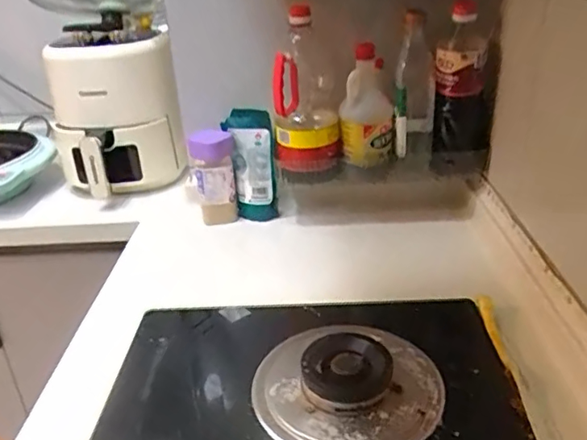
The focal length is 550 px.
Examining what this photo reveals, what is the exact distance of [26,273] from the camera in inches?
42.70

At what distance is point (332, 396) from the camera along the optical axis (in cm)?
56.1

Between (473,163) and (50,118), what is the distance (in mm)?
1079

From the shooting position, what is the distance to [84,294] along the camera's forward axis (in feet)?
3.43

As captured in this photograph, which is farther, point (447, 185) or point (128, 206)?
point (128, 206)

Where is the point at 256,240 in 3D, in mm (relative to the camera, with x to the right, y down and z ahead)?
(-68, 38, 1027)

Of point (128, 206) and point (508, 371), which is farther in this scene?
point (128, 206)

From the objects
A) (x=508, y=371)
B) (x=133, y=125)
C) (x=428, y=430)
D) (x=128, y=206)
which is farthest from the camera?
(x=128, y=206)

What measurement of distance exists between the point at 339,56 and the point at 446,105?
0.17 m

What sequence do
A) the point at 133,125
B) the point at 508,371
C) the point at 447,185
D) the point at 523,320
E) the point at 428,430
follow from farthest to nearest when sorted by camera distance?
the point at 133,125
the point at 447,185
the point at 523,320
the point at 508,371
the point at 428,430

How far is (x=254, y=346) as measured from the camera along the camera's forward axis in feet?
4.27

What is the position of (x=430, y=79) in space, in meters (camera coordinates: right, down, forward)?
(0.208, -0.214, 0.845)

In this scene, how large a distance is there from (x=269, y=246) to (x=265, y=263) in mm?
33

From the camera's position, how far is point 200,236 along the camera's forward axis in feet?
3.57

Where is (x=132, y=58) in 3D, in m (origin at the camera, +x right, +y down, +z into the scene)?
(-0.282, -0.283, 0.971)

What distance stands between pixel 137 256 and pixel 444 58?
726mm

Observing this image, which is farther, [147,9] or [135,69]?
[147,9]

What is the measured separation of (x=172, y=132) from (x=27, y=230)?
35.3 centimetres

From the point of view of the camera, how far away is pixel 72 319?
1051mm

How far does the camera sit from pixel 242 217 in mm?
996

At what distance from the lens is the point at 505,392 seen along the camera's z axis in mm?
574

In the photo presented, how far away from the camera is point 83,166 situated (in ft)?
3.36

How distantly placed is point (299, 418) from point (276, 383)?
0.05m
